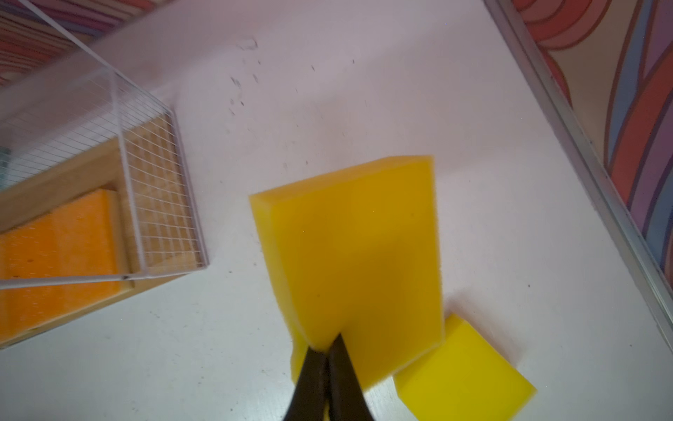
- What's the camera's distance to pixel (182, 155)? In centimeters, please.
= 29.5
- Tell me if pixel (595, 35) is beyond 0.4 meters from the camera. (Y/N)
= N.
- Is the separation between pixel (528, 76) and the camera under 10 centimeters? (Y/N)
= N.
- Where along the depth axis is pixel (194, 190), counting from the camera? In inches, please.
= 11.4
